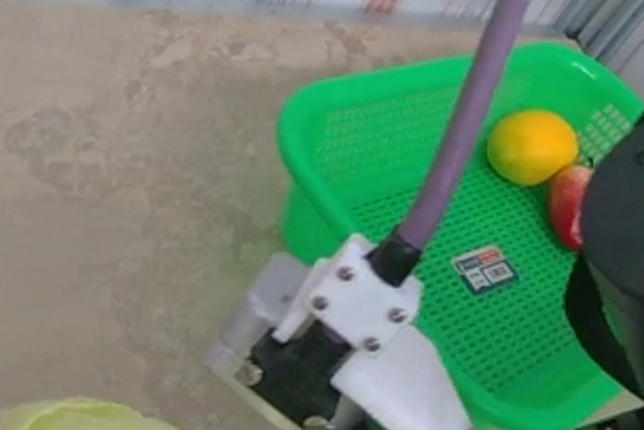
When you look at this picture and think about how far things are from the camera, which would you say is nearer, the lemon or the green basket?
the green basket
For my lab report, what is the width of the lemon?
75 mm
